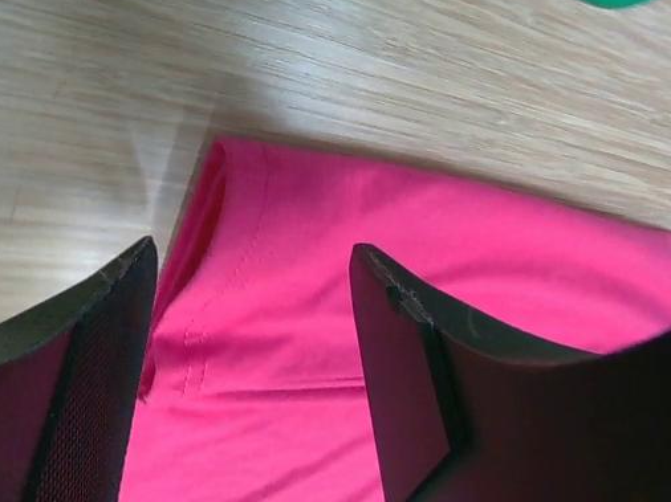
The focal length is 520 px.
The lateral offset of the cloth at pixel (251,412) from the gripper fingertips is 0.5 cm to the left.
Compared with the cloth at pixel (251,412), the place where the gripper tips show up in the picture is higher.
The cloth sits 23.1 cm from the camera.
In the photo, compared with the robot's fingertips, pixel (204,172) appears higher.
